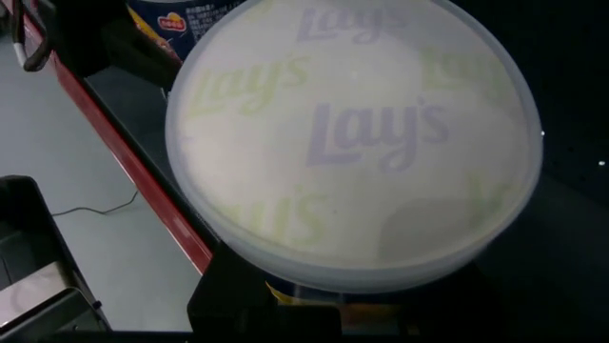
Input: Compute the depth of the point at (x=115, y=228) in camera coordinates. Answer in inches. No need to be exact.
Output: approximately 53 inches
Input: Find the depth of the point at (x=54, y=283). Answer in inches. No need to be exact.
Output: approximately 17 inches
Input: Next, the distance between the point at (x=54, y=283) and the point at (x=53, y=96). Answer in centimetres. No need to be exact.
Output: approximately 189 centimetres
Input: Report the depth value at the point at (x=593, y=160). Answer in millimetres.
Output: approximately 276 millimetres
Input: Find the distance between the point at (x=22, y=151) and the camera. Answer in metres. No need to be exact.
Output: approximately 1.62 metres
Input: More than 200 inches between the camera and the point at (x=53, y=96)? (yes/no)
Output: no
